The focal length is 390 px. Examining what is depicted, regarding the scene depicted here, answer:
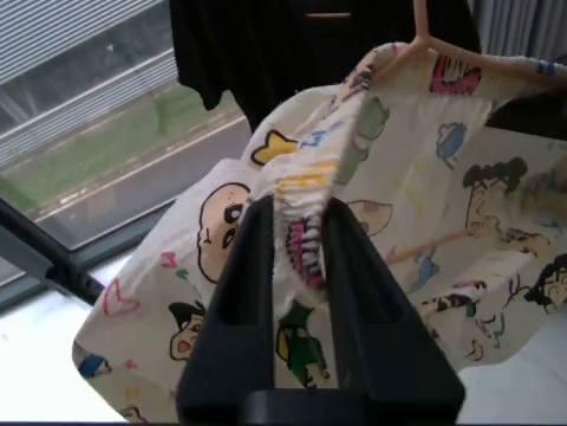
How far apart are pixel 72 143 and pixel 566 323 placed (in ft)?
5.03

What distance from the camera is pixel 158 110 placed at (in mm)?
1247

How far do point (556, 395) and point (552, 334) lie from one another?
0.15 meters

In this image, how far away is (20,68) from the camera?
1.00 meters

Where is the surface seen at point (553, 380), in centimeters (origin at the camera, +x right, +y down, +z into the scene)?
(66.5, 41.4, 97.8)

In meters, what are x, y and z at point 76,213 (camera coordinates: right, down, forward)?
(-0.792, 0.003, 1.405)

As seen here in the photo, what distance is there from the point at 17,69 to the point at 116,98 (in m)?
0.27

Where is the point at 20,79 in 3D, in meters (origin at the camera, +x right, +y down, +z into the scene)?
(-0.736, -0.372, 1.018)

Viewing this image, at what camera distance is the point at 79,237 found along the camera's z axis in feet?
4.88

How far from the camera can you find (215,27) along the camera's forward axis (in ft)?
1.96

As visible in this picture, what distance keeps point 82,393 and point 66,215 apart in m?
0.63

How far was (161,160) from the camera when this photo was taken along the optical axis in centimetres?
139.0

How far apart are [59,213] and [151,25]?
77.5 centimetres

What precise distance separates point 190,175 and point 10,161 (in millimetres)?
602

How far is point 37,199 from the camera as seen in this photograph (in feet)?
4.24

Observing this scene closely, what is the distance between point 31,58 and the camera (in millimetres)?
993

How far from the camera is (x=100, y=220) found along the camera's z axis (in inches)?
58.05

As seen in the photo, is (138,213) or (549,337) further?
(138,213)

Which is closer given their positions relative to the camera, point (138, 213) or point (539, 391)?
point (539, 391)

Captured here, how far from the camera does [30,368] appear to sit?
1311mm

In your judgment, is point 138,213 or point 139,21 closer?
point 139,21
